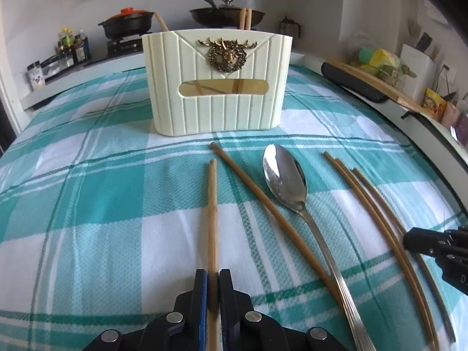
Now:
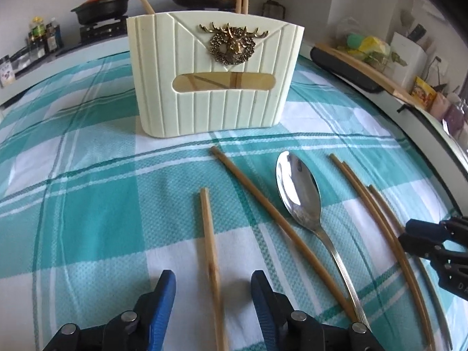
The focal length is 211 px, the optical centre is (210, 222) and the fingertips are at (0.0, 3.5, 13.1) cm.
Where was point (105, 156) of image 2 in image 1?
[121, 149]
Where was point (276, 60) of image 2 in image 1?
[267, 67]
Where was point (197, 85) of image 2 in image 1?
[203, 92]
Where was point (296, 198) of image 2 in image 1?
[281, 183]
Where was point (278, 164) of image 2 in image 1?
[265, 153]
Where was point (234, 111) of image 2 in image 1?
[233, 114]
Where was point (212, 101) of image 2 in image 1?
[212, 104]
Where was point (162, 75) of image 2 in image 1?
[170, 83]
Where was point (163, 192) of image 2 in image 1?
[165, 175]
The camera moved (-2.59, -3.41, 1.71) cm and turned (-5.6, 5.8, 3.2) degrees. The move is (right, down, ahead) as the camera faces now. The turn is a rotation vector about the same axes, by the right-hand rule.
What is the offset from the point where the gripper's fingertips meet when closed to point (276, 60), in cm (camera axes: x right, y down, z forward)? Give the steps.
Match in image 1: (267, 67)
Lens distortion: too large to triangulate
Depth: about 14.2 cm
Right of the camera: about 5.9 cm
Down from the camera: about -14.7 cm
From the fingertips = (right, down, depth) - fingertips = (5.9, -14.7, 14.2) - (0.0, 3.5, 13.1) = (5.9, -18.2, 1.1) cm
Would closing now pinch that exact spot? no
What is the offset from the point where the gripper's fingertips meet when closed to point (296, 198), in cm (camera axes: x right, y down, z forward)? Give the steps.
Match in image 1: (281, 183)
Lens distortion: small
Corrected for the turn = (281, 183) rotated by (5.6, -5.8, -3.2) degrees = (256, 159)
Disparity in x = 256 - 296 = -40 px
Pixels from centre = 256 - 210 = 46 px
Depth = (focal length * move right - pixels from centre * move ahead) / disparity = (211 * (-2.59) - 46 * 1.71) / (-40) = (-546.49 - 78.66) / (-40) = -625.15 / (-40) = 15.6 cm
Right of the camera: about 6.8 cm
Down from the camera: about -1.9 cm
From the fingertips = (right, down, depth) - fingertips = (6.8, -1.9, 15.6) - (0.0, 3.5, 13.1) = (6.8, -5.4, 2.5) cm
Would closing now pinch that exact spot? no
